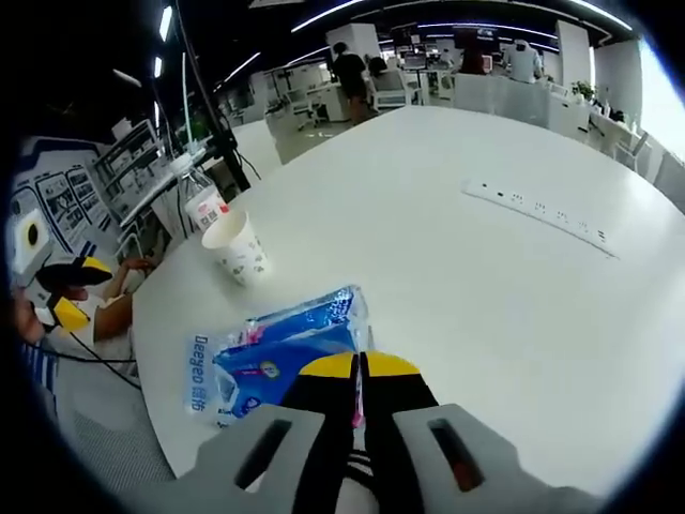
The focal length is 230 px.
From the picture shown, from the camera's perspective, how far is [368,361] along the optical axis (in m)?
0.099

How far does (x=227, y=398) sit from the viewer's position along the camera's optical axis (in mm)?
155

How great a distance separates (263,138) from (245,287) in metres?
1.845

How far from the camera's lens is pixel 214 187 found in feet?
0.847

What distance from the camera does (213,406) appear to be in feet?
0.504

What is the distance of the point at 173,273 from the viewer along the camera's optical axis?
343mm

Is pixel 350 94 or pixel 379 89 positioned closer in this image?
pixel 379 89

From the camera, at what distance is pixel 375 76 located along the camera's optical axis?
213.2cm

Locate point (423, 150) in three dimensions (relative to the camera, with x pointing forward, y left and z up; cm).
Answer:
(45.4, -15.7, 22.4)

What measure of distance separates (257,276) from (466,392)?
0.858 ft

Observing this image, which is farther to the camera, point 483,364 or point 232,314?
point 232,314

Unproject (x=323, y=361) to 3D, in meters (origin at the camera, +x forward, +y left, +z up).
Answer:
(0.097, 0.014, -0.052)

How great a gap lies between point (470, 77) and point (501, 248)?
0.924m

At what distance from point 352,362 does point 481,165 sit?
0.429 m

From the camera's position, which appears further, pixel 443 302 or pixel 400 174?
pixel 400 174

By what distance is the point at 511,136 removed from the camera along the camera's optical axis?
46.6cm

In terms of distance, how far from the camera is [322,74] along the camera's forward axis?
3.587 m
